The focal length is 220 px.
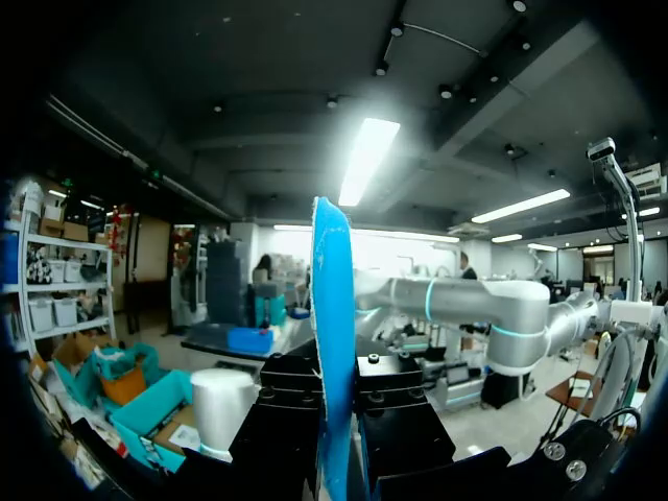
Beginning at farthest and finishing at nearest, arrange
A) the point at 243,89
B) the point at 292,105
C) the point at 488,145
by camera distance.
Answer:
the point at 488,145, the point at 292,105, the point at 243,89

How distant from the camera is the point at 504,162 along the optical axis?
2410 millimetres

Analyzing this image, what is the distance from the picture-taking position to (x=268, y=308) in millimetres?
1934

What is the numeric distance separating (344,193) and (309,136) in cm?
104.8

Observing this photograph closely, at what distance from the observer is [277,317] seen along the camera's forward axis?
1.961 meters

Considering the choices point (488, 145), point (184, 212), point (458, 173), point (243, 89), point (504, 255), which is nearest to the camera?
point (243, 89)

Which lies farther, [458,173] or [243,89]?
[458,173]

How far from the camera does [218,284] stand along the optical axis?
5.535ft

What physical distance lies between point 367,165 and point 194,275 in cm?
375.1

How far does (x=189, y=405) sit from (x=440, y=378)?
73.69 inches

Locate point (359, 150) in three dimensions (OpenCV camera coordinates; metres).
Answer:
(0.187, -1.008, 1.937)

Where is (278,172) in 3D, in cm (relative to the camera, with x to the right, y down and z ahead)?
(-109.8, -148.5, 361.9)

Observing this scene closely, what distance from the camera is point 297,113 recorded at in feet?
6.949

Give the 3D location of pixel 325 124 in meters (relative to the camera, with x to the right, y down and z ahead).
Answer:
(-0.178, -1.572, 2.300)

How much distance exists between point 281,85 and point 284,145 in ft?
3.792

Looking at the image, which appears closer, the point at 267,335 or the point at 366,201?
the point at 267,335

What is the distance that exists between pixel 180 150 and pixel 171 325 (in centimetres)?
328.0

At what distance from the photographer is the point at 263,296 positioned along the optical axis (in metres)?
1.925

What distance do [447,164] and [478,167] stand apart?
1.600ft

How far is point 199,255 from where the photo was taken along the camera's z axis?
379.9 centimetres

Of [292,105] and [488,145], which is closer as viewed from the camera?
[292,105]

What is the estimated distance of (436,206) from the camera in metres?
4.472

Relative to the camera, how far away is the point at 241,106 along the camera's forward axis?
1913 mm
